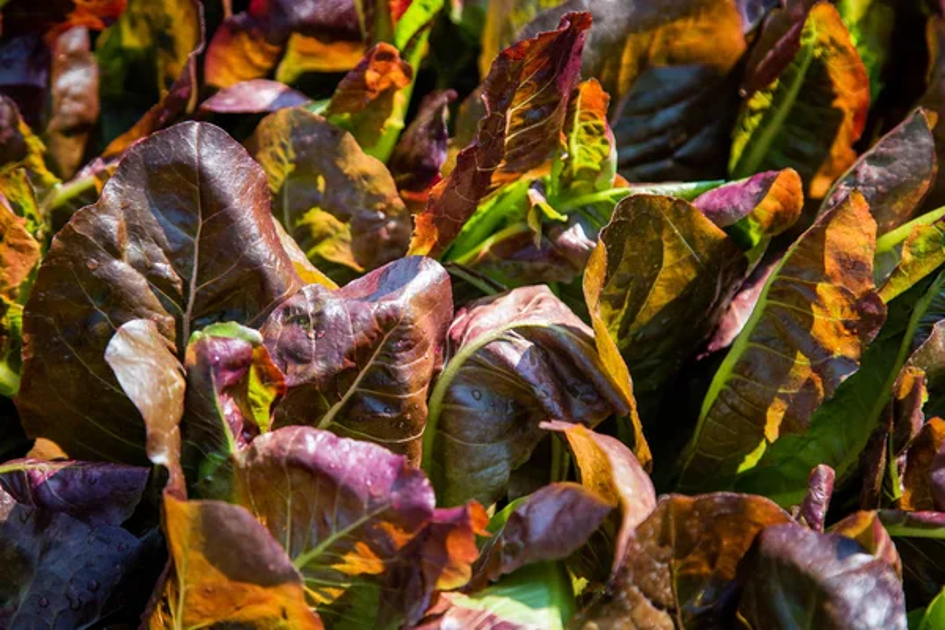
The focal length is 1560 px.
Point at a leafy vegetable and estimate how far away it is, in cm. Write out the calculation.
Pixel: (147, 281)
Endpoints: (33, 435), (241, 151)
Apparent size = sqrt((241 - 33)^2 + (435 - 151)^2) = 352 px
Physical size: about 13.2 cm
Distance = focal length * physical size / apparent size = 1560 * 13.2 / 352 = 58.5 cm
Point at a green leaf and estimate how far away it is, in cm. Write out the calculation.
Pixel: (791, 347)
Endpoints: (706, 485), (870, 218)
Apparent size = sqrt((870 - 706)^2 + (485 - 218)^2) = 313 px
Physical size: about 12.2 cm
Distance = focal length * physical size / apparent size = 1560 * 12.2 / 313 = 60.8 cm
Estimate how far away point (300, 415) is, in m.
0.579
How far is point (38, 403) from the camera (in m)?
0.608
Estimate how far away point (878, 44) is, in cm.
73.1
